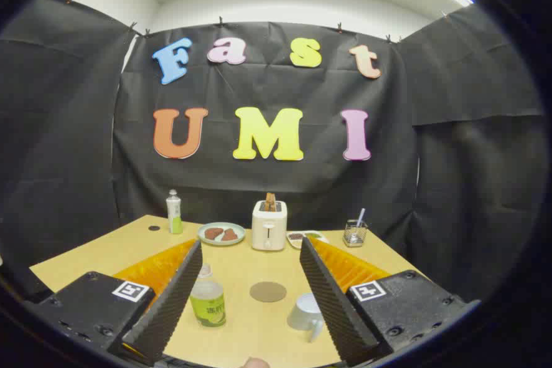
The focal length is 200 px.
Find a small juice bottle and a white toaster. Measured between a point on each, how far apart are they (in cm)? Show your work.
Small juice bottle: at (208, 302), depth ~ 24.3 cm
White toaster: at (269, 225), depth ~ 67.3 cm
Offset across the image ~ 13.8 cm
Depth offset = 67.3 - 24.3 = 43.0 cm
Straight-line distance = sqrt(offset across the image**2 + depth offset**2) = sqrt(13.8**2 + 43.0**2) = 45.2 cm
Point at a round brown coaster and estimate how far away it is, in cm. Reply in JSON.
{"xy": [267, 291], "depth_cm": 41.1}
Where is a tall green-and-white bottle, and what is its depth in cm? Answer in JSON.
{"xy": [173, 212], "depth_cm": 77.6}
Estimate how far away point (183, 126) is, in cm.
101.6
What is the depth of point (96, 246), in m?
0.497
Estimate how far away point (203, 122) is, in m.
1.013
